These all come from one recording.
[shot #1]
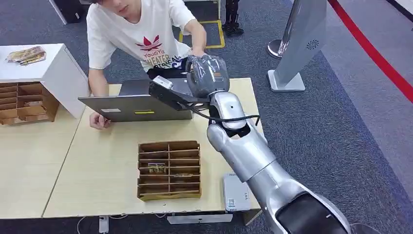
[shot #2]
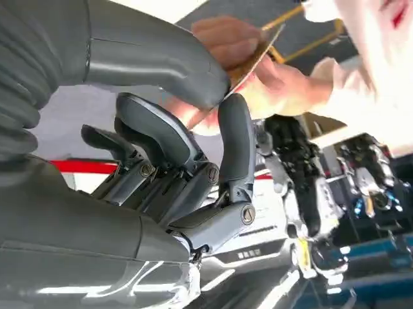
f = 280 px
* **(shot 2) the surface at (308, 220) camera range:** 1.73m.
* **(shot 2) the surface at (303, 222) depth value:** 1.68m.
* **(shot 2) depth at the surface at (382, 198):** 3.65m.
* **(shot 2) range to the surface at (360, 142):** 3.72m.
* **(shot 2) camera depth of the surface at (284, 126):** 1.96m.
